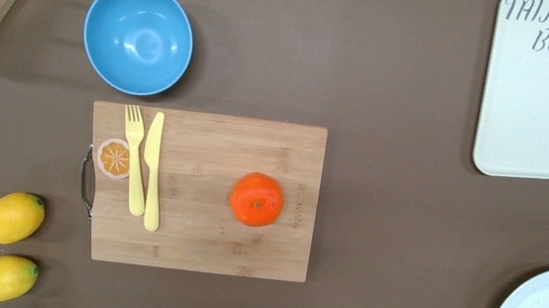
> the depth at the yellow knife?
540mm
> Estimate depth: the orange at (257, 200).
504mm
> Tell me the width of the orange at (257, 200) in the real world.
72mm
